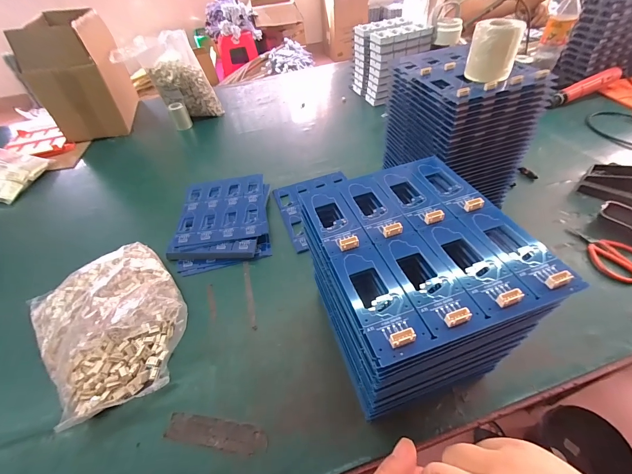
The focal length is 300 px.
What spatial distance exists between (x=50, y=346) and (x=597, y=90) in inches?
52.01

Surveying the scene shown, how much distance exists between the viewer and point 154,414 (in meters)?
0.374

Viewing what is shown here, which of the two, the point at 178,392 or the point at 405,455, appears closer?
the point at 405,455

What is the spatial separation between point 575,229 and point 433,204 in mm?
396

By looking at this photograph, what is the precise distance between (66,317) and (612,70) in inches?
52.00

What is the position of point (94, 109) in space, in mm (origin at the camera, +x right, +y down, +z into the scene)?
(-601, -348, 806)

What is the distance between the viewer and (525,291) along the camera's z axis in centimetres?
21.2

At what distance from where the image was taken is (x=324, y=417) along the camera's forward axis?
375 mm

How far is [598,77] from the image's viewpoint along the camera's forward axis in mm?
787

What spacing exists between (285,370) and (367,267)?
0.767 feet

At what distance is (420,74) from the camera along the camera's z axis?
447mm

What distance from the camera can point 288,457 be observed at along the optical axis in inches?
13.43

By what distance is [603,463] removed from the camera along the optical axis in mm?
826

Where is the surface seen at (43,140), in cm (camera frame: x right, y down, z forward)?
(-77.1, -27.3, 83.9)

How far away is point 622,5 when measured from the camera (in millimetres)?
756

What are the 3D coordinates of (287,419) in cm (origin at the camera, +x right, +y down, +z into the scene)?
(-3.4, 22.3, 36.2)

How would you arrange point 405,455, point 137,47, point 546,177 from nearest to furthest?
point 405,455
point 546,177
point 137,47

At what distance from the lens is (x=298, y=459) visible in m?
0.343

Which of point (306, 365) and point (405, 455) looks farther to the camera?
point (306, 365)

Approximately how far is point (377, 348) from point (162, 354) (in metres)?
0.351

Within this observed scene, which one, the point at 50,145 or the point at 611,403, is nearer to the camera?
the point at 50,145

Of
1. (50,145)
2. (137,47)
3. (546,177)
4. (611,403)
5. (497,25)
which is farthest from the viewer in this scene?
(611,403)

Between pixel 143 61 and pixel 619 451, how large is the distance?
1585 millimetres
